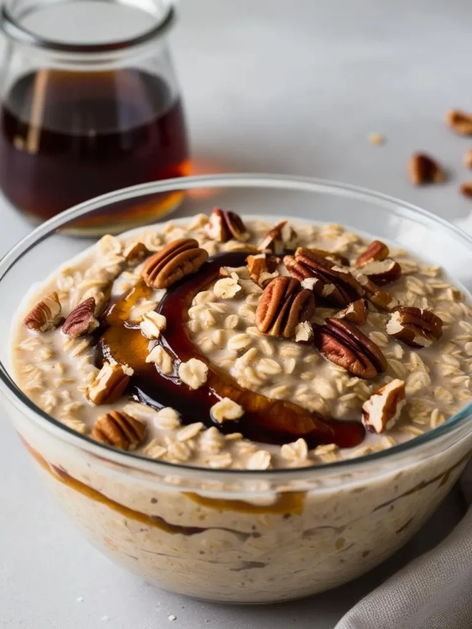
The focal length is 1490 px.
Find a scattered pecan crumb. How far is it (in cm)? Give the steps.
Location: (384, 407)
Opposite edges: (369, 430), (402, 380)
Span in the image = sqrt((402 - 369)**2 + (430 - 380)**2) = 60 px
Physical span ~ 1.8 cm
Distance = focal length * physical span / span in the image = 1490 * 1.8 / 60 = 44.7 cm
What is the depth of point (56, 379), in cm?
45.6
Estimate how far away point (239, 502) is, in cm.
41.4
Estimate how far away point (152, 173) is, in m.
0.639
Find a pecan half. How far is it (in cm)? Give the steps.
Location: (325, 276)
Opposite edges: (286, 255), (358, 298)
Span in the image = sqrt((358 - 286)**2 + (298 - 255)**2) = 84 px
Physical span ~ 2.7 cm
Distance = focal length * physical span / span in the image = 1490 * 2.7 / 84 = 47.9 cm
